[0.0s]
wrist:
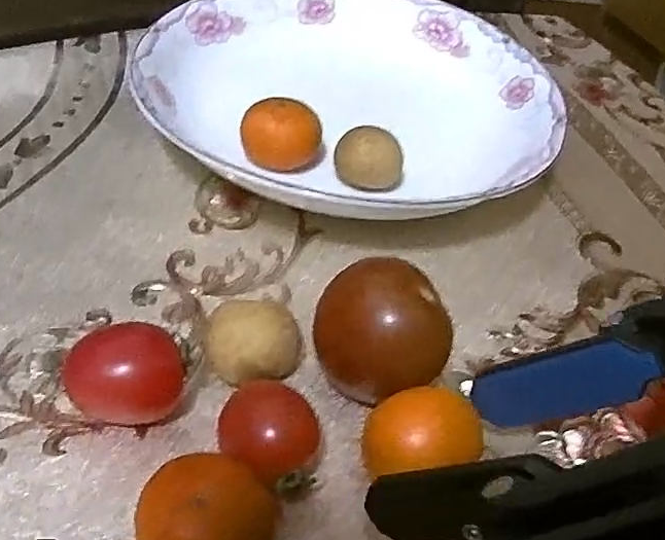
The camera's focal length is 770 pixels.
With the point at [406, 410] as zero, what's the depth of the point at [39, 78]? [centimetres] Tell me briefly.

Estimated 13.6 centimeters.

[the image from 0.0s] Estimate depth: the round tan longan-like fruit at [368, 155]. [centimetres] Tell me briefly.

About 27.8 centimeters from the camera.

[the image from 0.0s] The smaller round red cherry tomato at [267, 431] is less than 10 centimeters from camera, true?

no

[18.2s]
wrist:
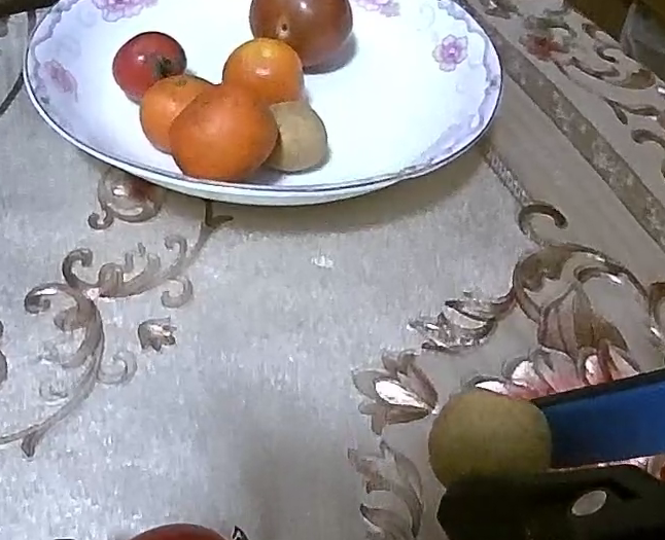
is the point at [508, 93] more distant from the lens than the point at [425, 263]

yes

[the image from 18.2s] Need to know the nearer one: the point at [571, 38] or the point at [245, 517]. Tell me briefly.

The nearer one is the point at [245, 517].

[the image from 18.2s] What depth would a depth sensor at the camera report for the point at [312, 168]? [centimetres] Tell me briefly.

Estimated at 27.1 centimeters.

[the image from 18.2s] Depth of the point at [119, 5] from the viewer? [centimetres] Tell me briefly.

Roughly 31.4 centimeters from the viewpoint.

